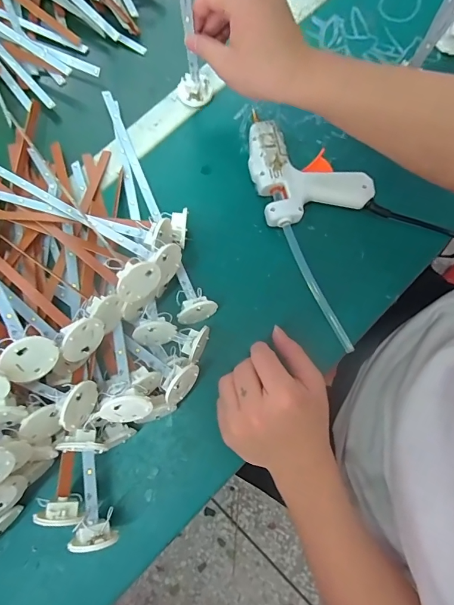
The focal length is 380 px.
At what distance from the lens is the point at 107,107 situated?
0.452 meters

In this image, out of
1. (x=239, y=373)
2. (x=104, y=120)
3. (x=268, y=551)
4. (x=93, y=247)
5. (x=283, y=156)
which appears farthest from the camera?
(x=268, y=551)

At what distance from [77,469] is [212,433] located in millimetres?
121

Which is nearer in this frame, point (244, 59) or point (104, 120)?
point (244, 59)

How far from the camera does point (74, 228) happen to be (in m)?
0.370

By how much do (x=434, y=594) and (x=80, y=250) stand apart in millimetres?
386

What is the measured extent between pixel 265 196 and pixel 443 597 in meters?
0.363

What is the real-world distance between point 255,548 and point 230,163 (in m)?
0.995

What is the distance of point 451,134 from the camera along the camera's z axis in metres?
0.328

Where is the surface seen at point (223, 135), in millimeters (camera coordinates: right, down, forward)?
(-5, -185, 444)

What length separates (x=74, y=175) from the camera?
419 millimetres

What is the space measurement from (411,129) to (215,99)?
221 mm

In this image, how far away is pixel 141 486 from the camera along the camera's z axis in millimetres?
330

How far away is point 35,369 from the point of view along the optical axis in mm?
261

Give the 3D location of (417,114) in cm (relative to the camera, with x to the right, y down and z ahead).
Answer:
(15.5, -15.3, 33.5)

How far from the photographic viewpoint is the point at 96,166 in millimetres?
422

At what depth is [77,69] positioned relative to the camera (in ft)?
1.544

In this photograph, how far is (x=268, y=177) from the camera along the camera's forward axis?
15.63 inches

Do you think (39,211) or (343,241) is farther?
(343,241)

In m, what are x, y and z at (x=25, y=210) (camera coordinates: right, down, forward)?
(-0.200, -0.090, 0.373)

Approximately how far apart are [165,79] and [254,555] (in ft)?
3.564

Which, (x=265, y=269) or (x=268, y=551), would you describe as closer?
(x=265, y=269)

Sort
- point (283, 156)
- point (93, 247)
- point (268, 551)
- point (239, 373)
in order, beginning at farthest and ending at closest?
point (268, 551)
point (283, 156)
point (93, 247)
point (239, 373)
